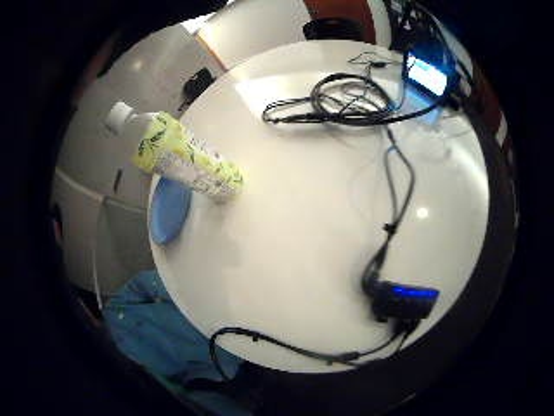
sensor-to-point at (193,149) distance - 4.9 inches
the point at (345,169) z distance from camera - 6.4 inches
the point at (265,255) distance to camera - 6.7 inches
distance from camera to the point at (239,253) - 7.3 inches
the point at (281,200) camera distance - 7.3 inches
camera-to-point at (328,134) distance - 7.4 inches
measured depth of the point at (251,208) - 7.8 inches
